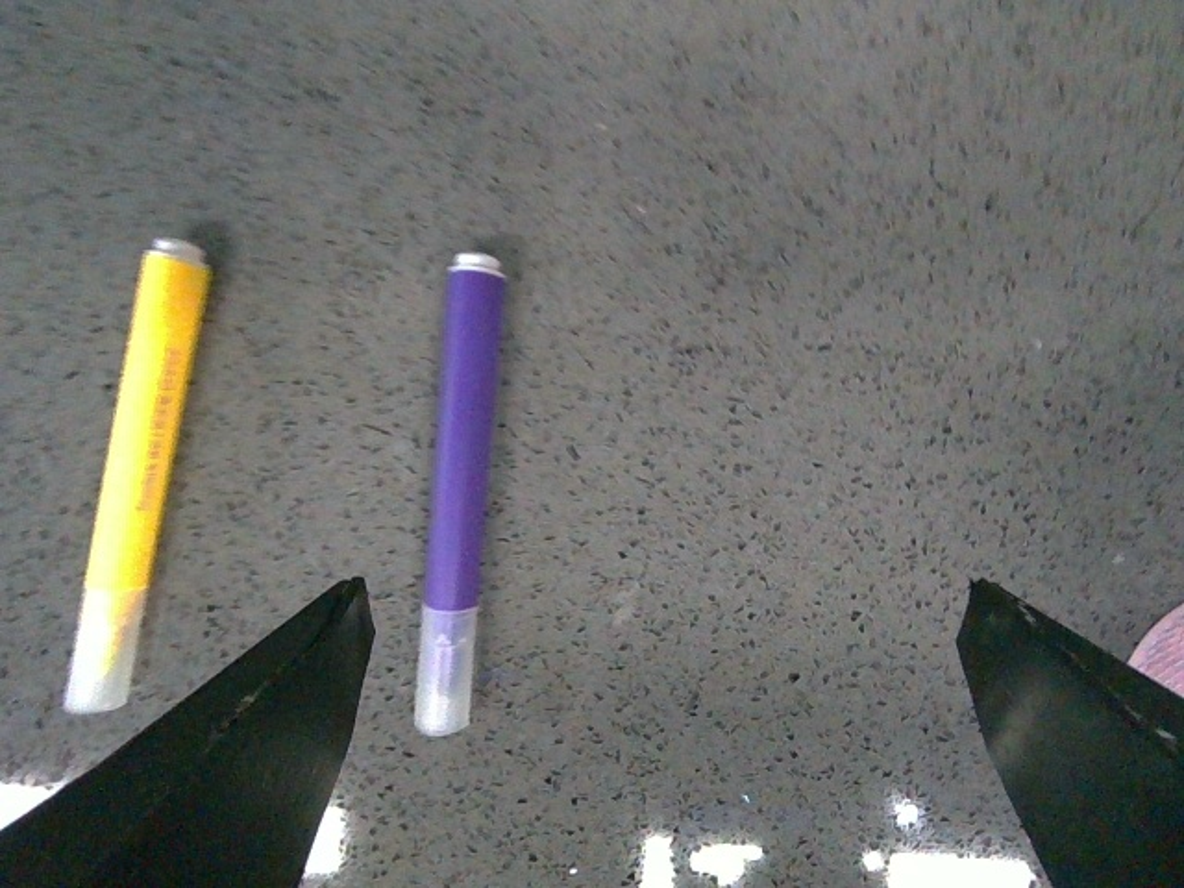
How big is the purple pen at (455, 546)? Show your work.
True span ≈ 13.4 cm
Edge pixels: (441, 734), (478, 254)
Span in pixels = √((478 − 441)² + (734 − 254)²) = 481 px
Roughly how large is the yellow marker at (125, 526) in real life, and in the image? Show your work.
True span ≈ 13.6 cm
Edge pixels: (89, 711), (182, 241)
Span in pixels = √((182 − 89)² + (711 − 241)²) = 479 px
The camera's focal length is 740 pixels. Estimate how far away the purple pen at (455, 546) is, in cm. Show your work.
Depth = focal length × true span / span in pixels = 740 × 13.4 / 481 = 20.6 cm
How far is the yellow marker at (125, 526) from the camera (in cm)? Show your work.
Depth = focal length × true span / span in pixels = 740 × 13.6 / 479 = 21.0 cm
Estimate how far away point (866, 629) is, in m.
0.21
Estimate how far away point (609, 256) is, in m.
0.21
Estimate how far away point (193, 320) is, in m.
0.21
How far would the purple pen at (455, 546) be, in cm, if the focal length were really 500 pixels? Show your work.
Depth = focal length × true span / span in pixels = 500 × 13.4 / 481 = 13.9 cm
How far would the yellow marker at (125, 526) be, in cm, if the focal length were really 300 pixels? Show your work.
Depth = focal length × true span / span in pixels = 300 × 13.6 / 479 = 8.5 cm
